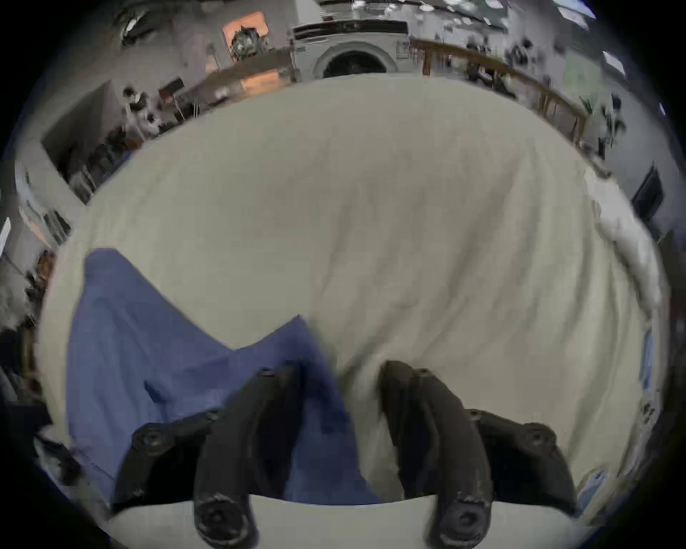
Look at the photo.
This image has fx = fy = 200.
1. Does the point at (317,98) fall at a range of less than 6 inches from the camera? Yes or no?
No
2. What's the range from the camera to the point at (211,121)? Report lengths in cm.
33.6 centimetres or so.
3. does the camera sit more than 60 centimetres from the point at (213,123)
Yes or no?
No
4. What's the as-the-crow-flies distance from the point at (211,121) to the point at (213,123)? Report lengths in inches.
roughly 1.2 inches
